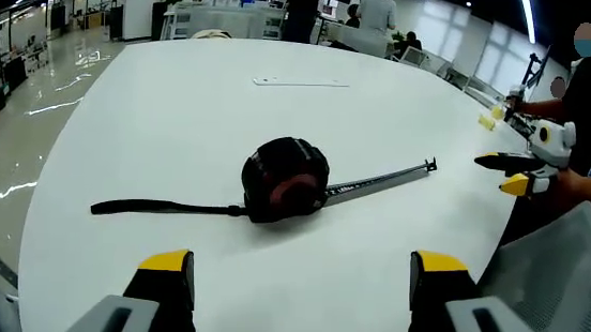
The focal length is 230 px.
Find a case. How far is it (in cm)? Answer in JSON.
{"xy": [285, 178], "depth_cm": 19.3}
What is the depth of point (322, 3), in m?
3.120
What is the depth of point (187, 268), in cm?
8.2
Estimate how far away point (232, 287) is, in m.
0.163
